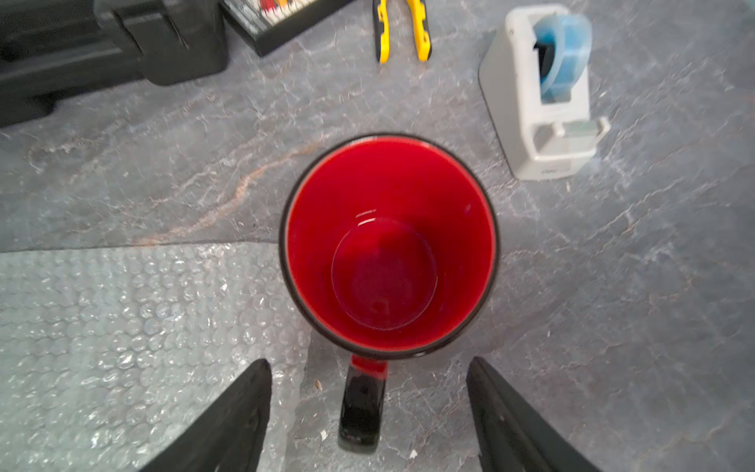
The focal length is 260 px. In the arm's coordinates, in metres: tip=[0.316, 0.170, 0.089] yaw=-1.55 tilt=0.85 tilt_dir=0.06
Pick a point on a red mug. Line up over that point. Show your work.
Red mug: pixel (389, 231)
Where the gripper would land: (378, 364)
Offset right in the image ≈ 0.008 m
Offset up in the image ≈ 0.078 m
Image right, in the arm's axes = (cos(yaw), sin(yaw)) = (cos(-1.55), sin(-1.55)) = (0.021, -1.000)
Image up, in the arm's axes = (-sin(yaw), cos(yaw)) = (1.000, 0.021)
Move = offset right * image right + offset up * image up = 0.008 * (0.021, -1.000) + 0.078 * (1.000, 0.021) = (0.078, -0.006) m
New position = tip + move = (0.316, 0.170) + (0.078, -0.006) = (0.394, 0.164) m
Length of the move = sqrt(0.078^2 + (-0.006)^2) = 0.078 m
Lined up before moving (within 0.02 m)? 0.078 >= 0.02, so no
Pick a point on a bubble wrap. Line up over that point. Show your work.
Bubble wrap: pixel (132, 330)
Where the gripper would land: (378, 364)
Offset right in the image ≈ -0.173 m
Offset up in the image ≈ 0.019 m
Image right, in the arm's axes = (cos(yaw), sin(yaw)) = (cos(-1.55), sin(-1.55)) = (0.021, -1.000)
Image up, in the arm's axes = (-sin(yaw), cos(yaw)) = (1.000, 0.021)
Move = offset right * image right + offset up * image up = -0.173 * (0.021, -1.000) + 0.019 * (1.000, 0.021) = (0.015, 0.173) m
New position = tip + move = (0.316, 0.170) + (0.015, 0.173) = (0.331, 0.343) m
Length of the move = sqrt(0.015^2 + 0.173^2) = 0.174 m
Lined up before moving (within 0.02 m)? 0.174 >= 0.02, so no
